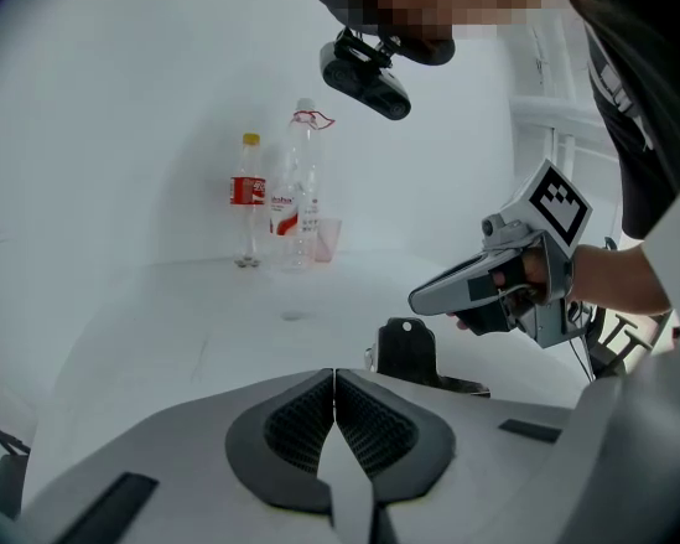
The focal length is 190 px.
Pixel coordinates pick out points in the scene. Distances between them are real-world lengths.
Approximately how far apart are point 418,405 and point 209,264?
0.413 m

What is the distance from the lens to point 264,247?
359 millimetres

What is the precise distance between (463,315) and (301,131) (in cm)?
37.5

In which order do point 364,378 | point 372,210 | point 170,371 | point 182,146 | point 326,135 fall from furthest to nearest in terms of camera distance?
1. point 372,210
2. point 326,135
3. point 182,146
4. point 170,371
5. point 364,378

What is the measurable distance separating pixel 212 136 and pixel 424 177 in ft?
2.213

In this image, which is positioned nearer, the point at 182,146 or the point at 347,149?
the point at 182,146

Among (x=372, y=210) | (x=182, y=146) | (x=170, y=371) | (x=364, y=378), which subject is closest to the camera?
(x=364, y=378)

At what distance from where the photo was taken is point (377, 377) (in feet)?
0.302

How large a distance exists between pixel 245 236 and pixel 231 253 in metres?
0.072

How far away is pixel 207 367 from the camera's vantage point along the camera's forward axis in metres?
0.158

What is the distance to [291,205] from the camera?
302 mm

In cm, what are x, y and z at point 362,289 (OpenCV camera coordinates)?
(4.5, 3.5, 36.9)

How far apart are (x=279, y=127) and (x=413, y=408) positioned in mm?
508

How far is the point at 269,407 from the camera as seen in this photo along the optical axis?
5.9cm

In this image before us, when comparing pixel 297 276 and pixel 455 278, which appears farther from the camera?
pixel 297 276

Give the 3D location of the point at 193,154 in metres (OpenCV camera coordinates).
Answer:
(-0.302, -0.251, 0.293)

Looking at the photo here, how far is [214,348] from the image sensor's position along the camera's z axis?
0.182 m

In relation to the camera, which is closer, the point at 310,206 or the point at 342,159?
the point at 310,206

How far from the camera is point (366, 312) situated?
0.989 feet

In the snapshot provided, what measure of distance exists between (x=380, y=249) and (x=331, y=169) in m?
0.312

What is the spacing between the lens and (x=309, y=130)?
29.3 cm

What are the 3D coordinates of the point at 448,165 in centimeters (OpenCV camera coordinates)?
(45.8, -44.9, 67.0)

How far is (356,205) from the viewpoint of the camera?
1.744 ft
